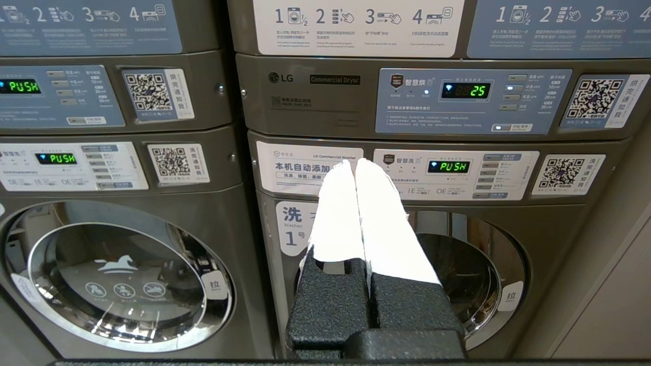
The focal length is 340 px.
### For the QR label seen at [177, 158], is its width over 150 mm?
no

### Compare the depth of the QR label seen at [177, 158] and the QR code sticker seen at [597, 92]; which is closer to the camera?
the QR code sticker

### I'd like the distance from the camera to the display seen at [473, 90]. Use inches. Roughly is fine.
20 in

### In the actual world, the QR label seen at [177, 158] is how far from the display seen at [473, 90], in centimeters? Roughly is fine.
52 cm

